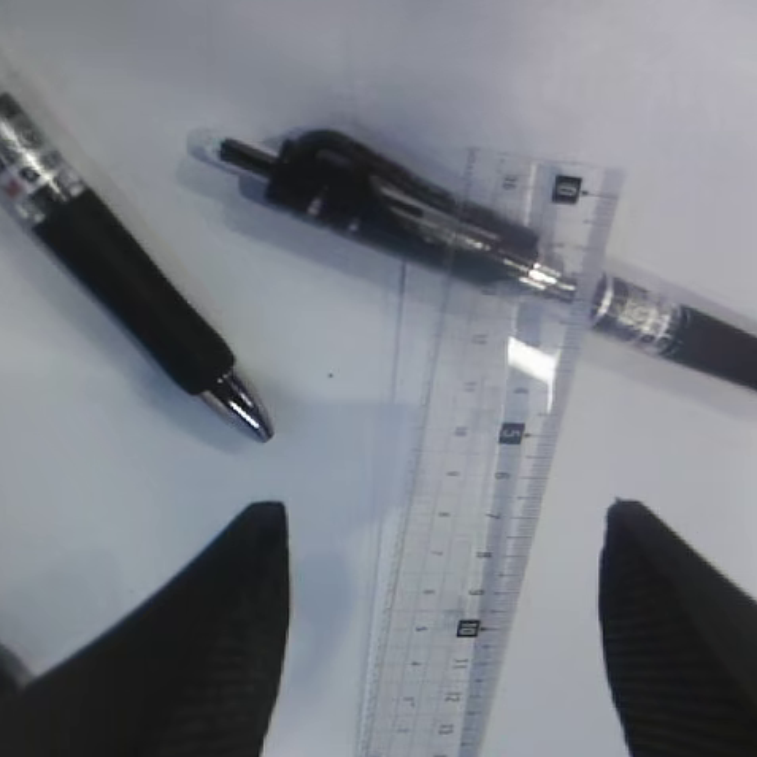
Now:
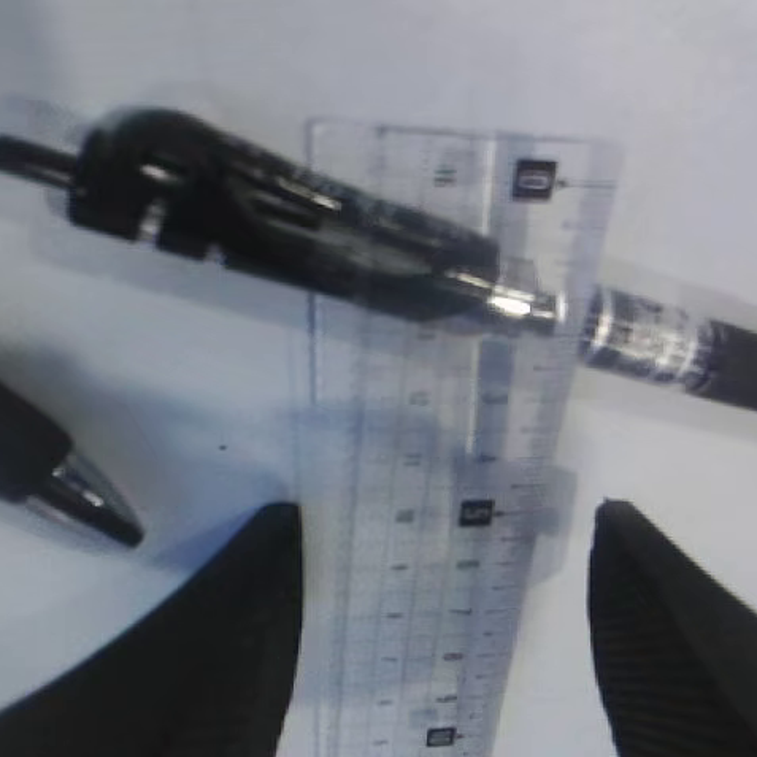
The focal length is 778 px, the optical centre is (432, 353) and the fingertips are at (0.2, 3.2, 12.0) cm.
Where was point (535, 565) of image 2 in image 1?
[549, 481]
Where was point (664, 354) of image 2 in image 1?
[647, 322]
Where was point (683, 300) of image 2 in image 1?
[661, 289]
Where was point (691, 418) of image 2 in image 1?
[661, 378]
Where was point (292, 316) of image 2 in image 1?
[389, 280]
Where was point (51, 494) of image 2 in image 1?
[218, 392]
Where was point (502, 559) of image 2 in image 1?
[526, 473]
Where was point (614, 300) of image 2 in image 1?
[614, 283]
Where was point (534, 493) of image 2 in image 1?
[552, 421]
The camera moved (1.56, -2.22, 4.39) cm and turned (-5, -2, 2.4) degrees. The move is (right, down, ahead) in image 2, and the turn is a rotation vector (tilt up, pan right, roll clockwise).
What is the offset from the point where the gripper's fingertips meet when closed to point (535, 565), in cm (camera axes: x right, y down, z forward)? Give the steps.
Same point in image 1: (549, 481)
Lens distortion: small
Without the rotation = (549, 481) rotated by (5, 2, -2.4) degrees = (579, 407)
Parallax in y = 407 − 565 = -158 px
Pixels from centre = 407 − 353 = 54 px
Depth = (focal length × move down − pixels from centre × move ahead) / parallax = (778 × (-2.22) − 54 × 4.39) / (-158) = (-1727.16 − 237.06) / (-158) = -1964.22 / (-158) = 12.4 cm
Right of the camera = (x − centre x) × depth / focal length = (535 − 432) × 12.4 / 778 = 1.6 cm
Down from the camera = (y − centre y) × depth / focal length = (565 − 353) × 12.4 / 778 = 3.4 cm
From the fingertips = (right, down, depth) − fingertips = (1.6, 3.4, 12.4) − (0.2, 3.2, 12.0) = (1.4, 0.2, 0.4) cm
Between the fingers? yes
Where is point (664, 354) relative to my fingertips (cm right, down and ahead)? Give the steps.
Same point in image 1: (647, 322)
Lens distortion: small
Without the rotation = (647, 322) rotated by (5, 2, -2.4) degrees = (675, 243)
Parallax in y = 243 − 354 = -111 px
Pixels from centre = 243 − 353 = -110 px
Depth = (focal length × move down − pixels from centre × move ahead) / parallax = (778 × (-2.22) − (-110) × 4.39) / (-111) = (-1727.16 − (-482.9)) / (-111) = -1244.26 / (-111) = 11.2 cm
Right of the camera = (x − centre x) × depth / focal length = (664 − 432) × 11.2 / 778 = 3.3 cm
Down from the camera = (y − centre y) × depth / focal length = (354 − 353) × 11.2 / 778 = 0.0 cm
From the fingertips = (right, down, depth) − fingertips = (3.3, 0.0, 11.2) − (0.2, 3.2, 12.0) = (3.1, -3.2, -0.8) cm
Between the fingers? no
